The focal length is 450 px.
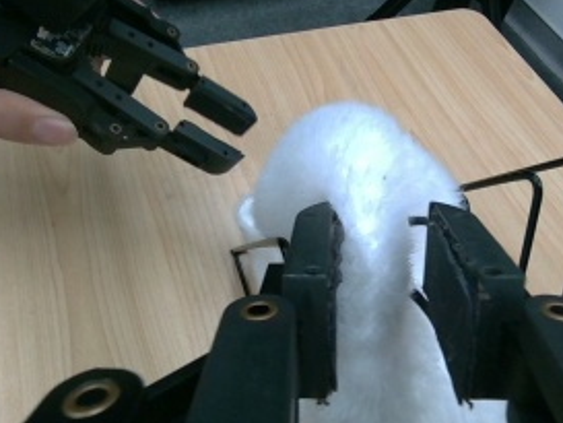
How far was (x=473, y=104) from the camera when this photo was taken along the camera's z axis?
1.385 feet

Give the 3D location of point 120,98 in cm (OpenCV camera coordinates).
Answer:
(-7.8, -5.6, 23.5)

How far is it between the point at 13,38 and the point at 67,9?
0.027 meters

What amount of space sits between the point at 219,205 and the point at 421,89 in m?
0.232

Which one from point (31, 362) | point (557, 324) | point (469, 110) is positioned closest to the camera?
point (557, 324)

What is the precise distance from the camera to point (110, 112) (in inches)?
9.23

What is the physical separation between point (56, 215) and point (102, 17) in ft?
0.536

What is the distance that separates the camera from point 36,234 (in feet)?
1.105

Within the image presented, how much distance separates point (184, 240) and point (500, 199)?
258 millimetres

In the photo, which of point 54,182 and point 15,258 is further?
point 54,182

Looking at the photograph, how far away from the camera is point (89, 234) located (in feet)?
1.108

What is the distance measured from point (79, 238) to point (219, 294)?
0.353 feet

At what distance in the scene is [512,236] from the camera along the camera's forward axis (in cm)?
34.2

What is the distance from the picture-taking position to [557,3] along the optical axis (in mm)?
1337

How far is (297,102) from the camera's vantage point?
1.365 ft

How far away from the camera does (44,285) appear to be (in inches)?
12.44

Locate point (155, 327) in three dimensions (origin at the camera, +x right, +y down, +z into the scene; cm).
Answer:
(-7.9, 7.4, 30.2)

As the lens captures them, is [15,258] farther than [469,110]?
No

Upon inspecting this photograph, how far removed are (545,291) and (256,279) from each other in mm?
220

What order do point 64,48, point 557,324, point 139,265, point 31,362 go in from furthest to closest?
1. point 139,265
2. point 31,362
3. point 64,48
4. point 557,324

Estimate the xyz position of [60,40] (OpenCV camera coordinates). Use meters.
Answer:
(-0.097, -0.077, 0.215)

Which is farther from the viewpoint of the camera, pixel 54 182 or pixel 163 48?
pixel 54 182

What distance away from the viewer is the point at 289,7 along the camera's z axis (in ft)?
4.984
